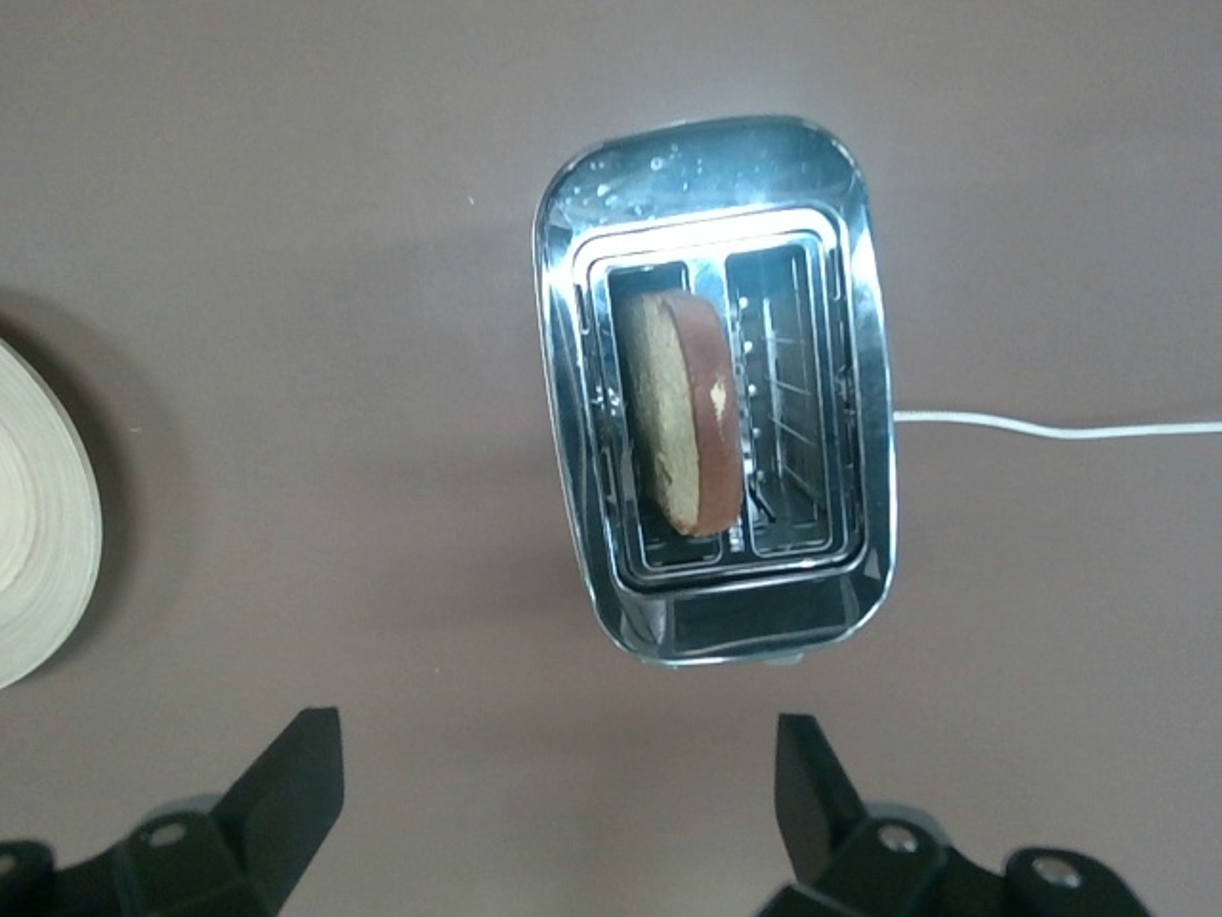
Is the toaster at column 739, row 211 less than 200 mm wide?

Yes

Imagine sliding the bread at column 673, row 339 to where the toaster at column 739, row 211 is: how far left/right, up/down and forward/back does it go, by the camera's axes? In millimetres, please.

Right 31 mm, up 60 mm, forward 25 mm

